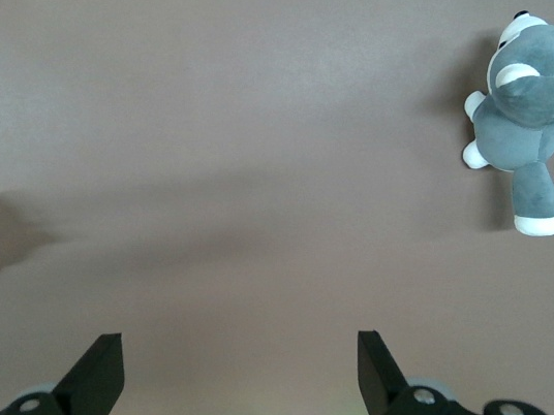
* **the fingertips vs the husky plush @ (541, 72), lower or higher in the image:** lower
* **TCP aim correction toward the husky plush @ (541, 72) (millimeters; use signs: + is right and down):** (310, -159)
